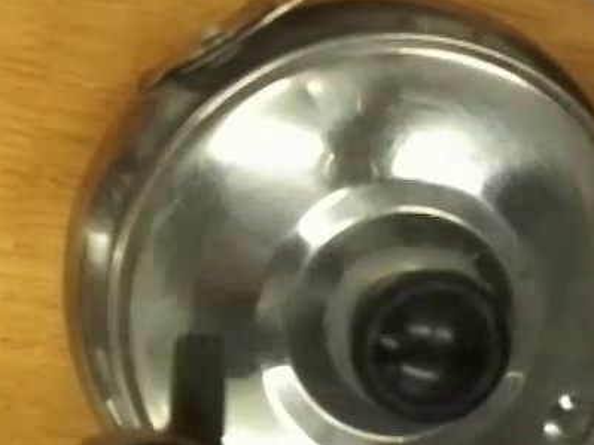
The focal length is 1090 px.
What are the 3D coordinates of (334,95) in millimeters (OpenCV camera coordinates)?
(6, -21, 186)

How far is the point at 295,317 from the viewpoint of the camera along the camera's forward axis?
0.184 meters

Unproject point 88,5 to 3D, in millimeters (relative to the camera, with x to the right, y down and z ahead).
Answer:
(-46, -48, 243)

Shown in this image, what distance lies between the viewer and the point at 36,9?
0.791ft

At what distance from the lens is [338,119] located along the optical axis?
0.608ft

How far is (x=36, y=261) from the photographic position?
249mm

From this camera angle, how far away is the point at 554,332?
0.199m

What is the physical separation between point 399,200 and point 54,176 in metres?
0.096

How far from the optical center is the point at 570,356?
202 mm

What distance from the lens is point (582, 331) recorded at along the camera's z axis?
203 mm

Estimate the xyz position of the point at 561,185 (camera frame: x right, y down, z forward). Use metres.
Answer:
(0.047, -0.006, 0.198)

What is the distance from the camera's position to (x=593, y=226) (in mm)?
202

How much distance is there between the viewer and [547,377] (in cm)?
20.0
